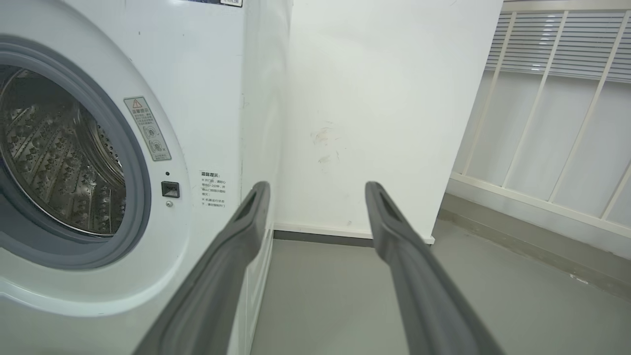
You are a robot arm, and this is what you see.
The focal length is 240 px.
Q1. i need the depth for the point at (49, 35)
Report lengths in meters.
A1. 0.260 meters.

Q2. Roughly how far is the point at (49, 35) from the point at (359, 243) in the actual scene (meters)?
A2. 1.067 meters.

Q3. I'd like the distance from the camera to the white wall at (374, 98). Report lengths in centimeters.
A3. 88.1 centimeters.

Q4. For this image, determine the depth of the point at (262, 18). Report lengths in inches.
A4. 12.3 inches.

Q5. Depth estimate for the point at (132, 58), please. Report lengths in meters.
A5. 0.257 meters.

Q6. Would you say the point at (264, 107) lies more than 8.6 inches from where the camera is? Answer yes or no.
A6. Yes.

